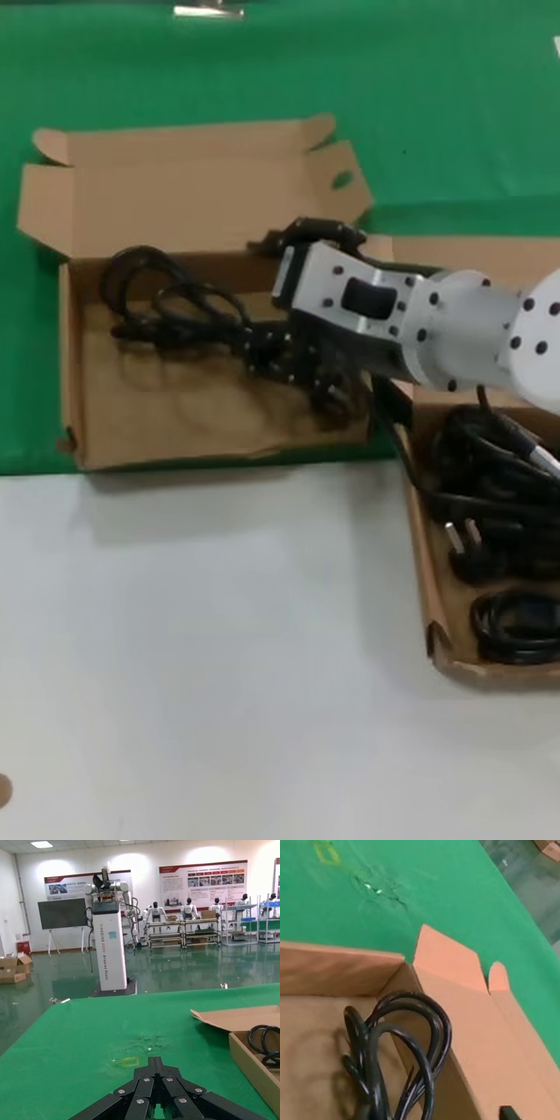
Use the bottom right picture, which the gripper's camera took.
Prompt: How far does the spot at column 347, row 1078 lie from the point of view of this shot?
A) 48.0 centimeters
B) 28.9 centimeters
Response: B)

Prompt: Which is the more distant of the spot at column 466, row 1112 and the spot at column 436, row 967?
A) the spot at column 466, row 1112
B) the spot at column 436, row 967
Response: B)

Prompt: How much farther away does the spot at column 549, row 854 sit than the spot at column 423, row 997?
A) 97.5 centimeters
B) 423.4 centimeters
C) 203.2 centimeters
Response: B)

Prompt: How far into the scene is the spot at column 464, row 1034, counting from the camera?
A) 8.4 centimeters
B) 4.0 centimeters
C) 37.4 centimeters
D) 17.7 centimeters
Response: C)

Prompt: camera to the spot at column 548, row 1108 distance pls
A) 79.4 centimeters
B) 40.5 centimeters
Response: B)

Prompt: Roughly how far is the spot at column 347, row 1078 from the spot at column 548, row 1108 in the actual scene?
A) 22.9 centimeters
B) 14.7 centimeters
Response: A)

